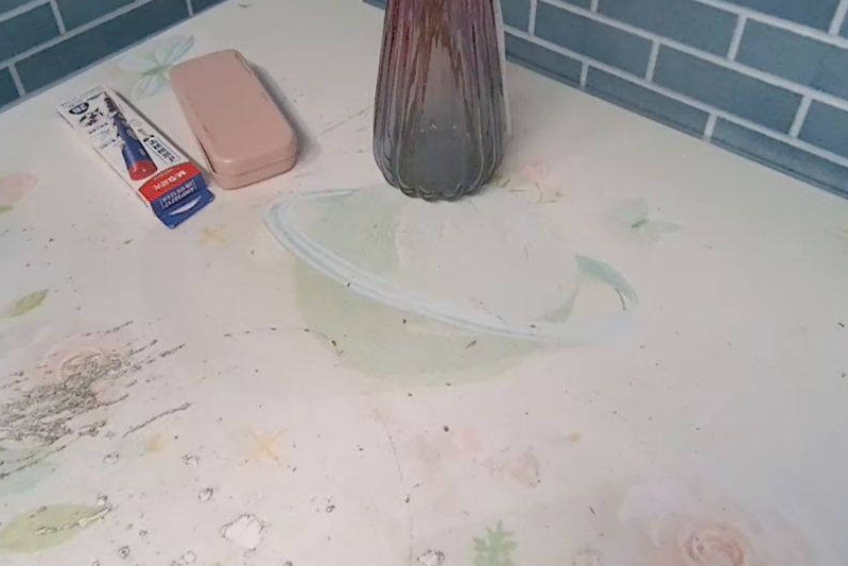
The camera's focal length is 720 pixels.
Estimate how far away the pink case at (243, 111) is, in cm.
59.3
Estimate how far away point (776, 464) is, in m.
0.391
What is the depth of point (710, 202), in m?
0.536
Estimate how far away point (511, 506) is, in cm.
38.2
